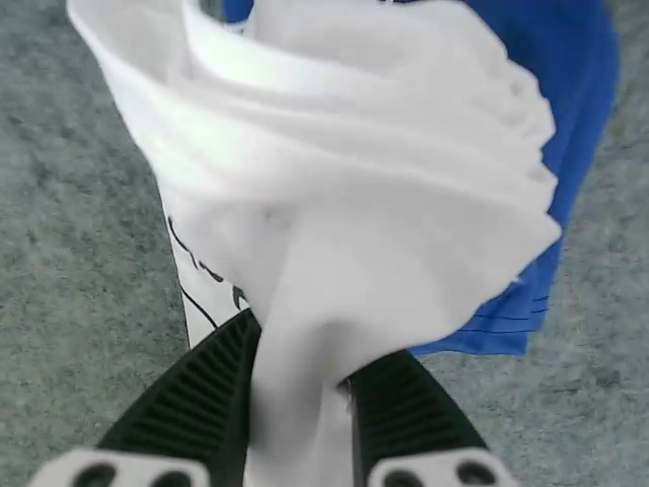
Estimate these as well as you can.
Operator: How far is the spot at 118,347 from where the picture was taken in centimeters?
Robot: 23.9 cm
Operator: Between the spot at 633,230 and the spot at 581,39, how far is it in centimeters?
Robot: 10.6 cm
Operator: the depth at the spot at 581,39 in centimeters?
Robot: 17.1 cm
